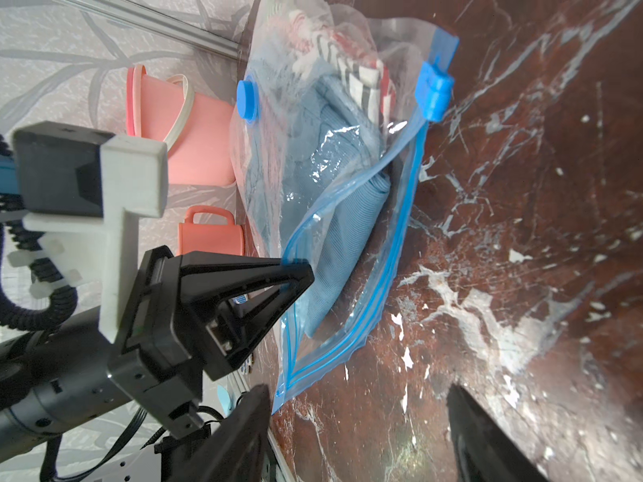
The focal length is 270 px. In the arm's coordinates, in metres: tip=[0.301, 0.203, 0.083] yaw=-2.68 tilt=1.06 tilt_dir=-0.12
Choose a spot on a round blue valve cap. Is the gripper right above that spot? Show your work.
Round blue valve cap: pixel (245, 102)
Going straight down, the gripper lands at: (480, 354)
Gap right in the picture ≈ -0.209 m
Gap up in the picture ≈ 0.190 m
Picture right, in the arm's axes = (cos(yaw), sin(yaw)) = (cos(-2.68), sin(-2.68)) = (-0.895, -0.445)
Picture up, in the arm's axes = (-sin(yaw), cos(yaw)) = (0.445, -0.895)
Move = gap right × picture right + gap up × picture up = -0.209 × (-0.895, -0.445) + 0.190 × (0.445, -0.895) = (0.272, -0.077) m
Target = tip + move = (0.301, 0.203) + (0.272, -0.077) = (0.573, 0.126) m
Distance to move = √(0.272² + (-0.077)²) = 0.283 m
Lined up (within 0.02 m)? 0.283 ≥ 0.02, so no
